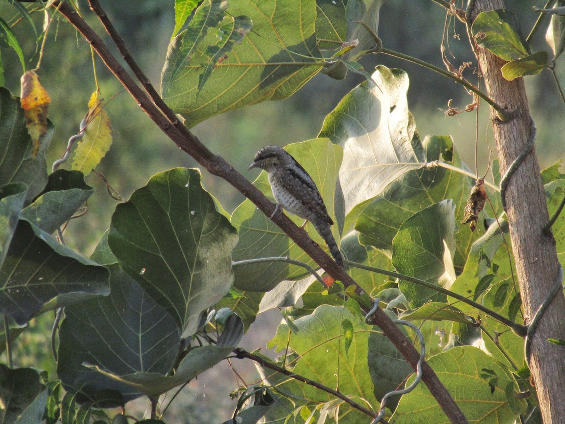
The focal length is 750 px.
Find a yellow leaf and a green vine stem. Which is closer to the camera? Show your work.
Yellow leaf: pixel (34, 108), depth ~ 85.7 cm
Green vine stem: pixel (446, 291), depth ~ 99.7 cm
Compare the depths: 85.7 < 99.7
Closer to the camera: yellow leaf
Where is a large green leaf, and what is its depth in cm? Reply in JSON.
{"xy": [175, 245], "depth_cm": 92.4}
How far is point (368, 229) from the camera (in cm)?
127.0
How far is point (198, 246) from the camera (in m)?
0.919
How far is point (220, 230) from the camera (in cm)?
90.9
